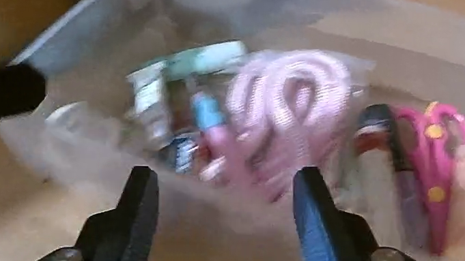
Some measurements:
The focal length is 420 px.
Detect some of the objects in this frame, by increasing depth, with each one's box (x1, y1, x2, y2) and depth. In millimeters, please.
- small tube: [391, 119, 431, 251]; 184 mm
- small tube: [353, 107, 402, 248]; 202 mm
- small tube: [192, 89, 254, 189]; 206 mm
- pink rope: [226, 50, 352, 200]; 226 mm
- small tube: [128, 61, 172, 150]; 235 mm
- small tube: [165, 41, 248, 91]; 291 mm

